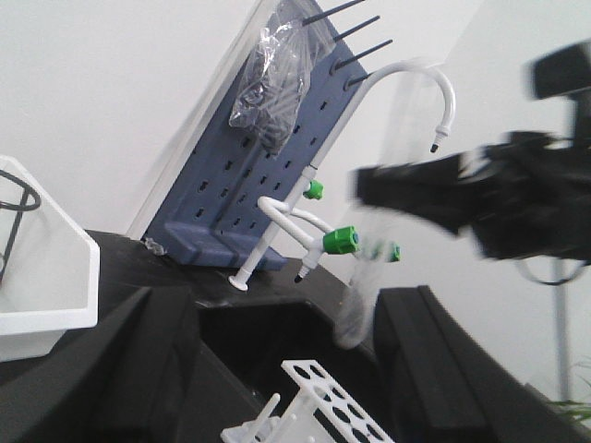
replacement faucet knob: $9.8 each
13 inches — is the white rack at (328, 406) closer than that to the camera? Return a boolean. False
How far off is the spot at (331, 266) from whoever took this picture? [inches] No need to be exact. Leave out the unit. 60
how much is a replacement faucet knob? $9.8 each
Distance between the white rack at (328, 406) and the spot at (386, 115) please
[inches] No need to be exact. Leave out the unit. 42
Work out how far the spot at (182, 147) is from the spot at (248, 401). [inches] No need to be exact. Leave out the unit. 17
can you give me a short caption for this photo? robot gripper at a lab sink
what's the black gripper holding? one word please tube
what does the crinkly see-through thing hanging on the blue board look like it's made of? it looks like it's made of thin clear plastic.
